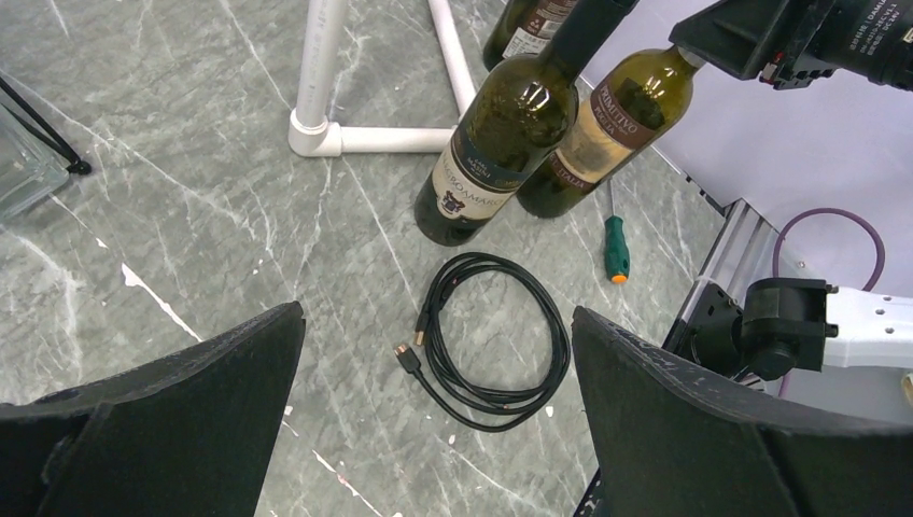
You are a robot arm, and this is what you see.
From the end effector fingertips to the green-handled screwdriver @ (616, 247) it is 44 cm.
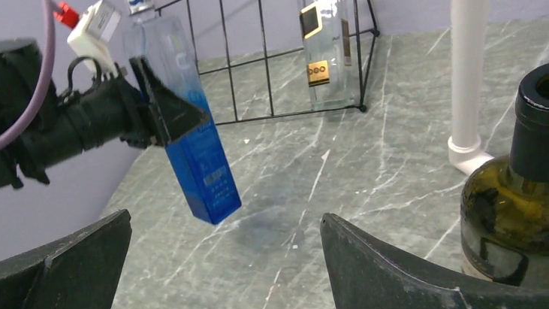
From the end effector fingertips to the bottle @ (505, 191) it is 18 cm.
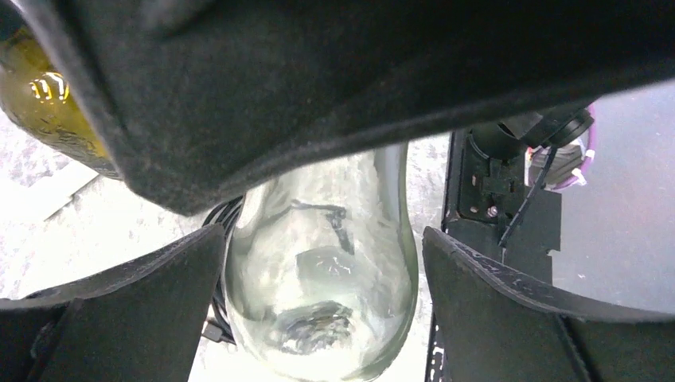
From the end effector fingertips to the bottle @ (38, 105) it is 17 cm.
